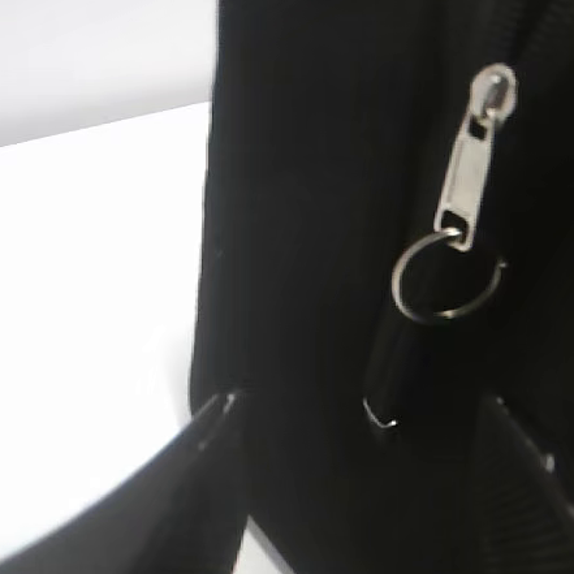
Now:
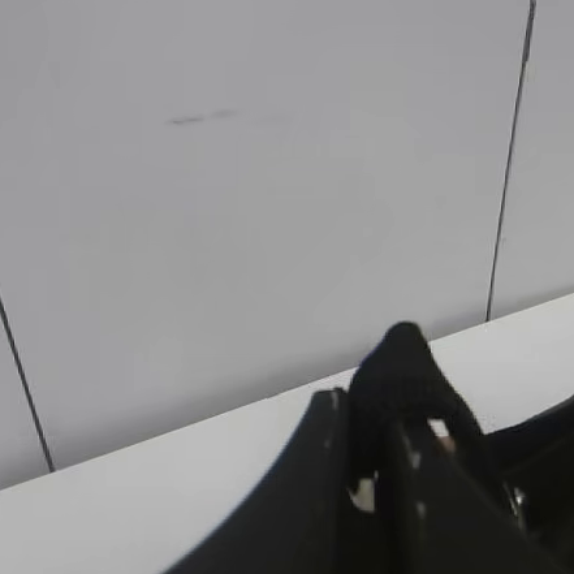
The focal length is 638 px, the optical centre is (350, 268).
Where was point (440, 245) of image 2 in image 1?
out of view
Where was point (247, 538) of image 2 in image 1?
on the gripper
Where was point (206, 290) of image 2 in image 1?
out of view
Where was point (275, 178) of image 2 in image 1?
out of view
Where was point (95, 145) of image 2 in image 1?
out of view
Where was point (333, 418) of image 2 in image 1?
on the gripper
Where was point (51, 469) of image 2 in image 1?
out of view
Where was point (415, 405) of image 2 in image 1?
on the gripper
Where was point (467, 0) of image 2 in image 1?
out of view
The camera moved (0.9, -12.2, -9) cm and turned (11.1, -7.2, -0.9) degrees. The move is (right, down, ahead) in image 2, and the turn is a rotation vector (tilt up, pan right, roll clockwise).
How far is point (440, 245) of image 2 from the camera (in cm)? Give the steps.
Match in image 1: out of view, so can't triangulate
Depth by eye: about 53.4 cm
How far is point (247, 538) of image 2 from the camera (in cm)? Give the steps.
Match in image 1: it moves with the camera, so can't triangulate
Depth by eye: about 7.3 cm
